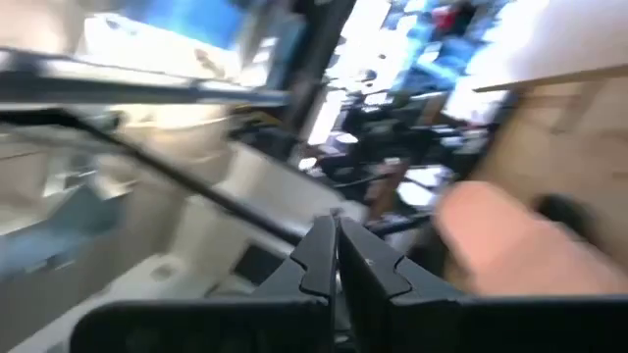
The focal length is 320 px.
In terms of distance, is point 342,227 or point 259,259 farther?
point 259,259

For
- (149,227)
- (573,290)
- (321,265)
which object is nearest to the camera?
(321,265)

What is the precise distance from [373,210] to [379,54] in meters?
2.702

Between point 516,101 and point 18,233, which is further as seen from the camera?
point 18,233

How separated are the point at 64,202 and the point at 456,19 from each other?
406.9 centimetres

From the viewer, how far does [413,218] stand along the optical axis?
775 mm

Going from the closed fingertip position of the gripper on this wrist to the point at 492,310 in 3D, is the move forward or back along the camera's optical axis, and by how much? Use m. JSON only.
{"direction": "back", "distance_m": 0.074}

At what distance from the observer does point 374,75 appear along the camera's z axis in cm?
399.1

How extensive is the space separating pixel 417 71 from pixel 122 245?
12.058 feet

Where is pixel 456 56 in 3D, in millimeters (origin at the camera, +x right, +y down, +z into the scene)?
(1647, -1375, 3661)

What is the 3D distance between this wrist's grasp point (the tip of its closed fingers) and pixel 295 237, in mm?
755

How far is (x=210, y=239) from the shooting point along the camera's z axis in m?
3.741

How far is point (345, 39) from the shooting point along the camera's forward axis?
12.997 ft

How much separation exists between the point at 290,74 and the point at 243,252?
232.3 centimetres

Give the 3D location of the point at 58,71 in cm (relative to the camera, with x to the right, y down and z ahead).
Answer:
(-100.7, -41.6, 125.6)

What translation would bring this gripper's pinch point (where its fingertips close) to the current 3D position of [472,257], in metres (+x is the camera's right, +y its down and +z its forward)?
(0.162, 0.070, 0.237)

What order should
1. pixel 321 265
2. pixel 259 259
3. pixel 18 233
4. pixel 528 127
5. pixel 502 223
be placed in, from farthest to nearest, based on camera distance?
1. pixel 259 259
2. pixel 18 233
3. pixel 528 127
4. pixel 502 223
5. pixel 321 265

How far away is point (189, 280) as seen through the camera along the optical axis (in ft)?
11.510

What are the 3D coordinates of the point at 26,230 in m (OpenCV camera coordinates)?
(-1.752, 0.335, 1.939)

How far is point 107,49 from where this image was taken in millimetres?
1664

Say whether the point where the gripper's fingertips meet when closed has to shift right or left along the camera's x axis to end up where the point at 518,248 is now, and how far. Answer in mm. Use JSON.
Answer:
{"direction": "right", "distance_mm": 187}

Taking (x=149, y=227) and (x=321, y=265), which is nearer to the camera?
(x=321, y=265)

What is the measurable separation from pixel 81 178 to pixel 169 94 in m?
0.891

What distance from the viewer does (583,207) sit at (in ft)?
1.162

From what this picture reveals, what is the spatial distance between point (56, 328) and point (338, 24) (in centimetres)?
406.4

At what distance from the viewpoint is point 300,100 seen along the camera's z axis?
4.225 m

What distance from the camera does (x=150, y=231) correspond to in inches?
129.67
